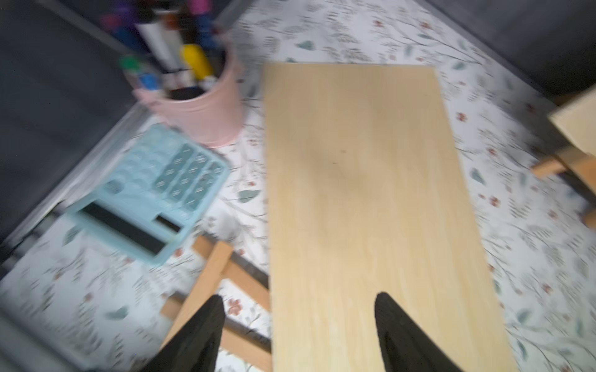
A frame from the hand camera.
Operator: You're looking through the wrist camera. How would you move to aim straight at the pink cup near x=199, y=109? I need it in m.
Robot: left: 0.10 m, up: 0.06 m
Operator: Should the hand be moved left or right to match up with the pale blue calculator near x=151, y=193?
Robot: left
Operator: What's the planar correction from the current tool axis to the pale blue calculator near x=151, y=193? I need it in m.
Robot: left: 0.18 m, down: 0.04 m
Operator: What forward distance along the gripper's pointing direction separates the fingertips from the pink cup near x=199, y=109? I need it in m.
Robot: 0.15 m
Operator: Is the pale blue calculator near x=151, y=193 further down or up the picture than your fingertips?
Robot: up
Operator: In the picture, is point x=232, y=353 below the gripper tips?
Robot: yes
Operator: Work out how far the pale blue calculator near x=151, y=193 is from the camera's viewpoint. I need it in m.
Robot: 0.26 m
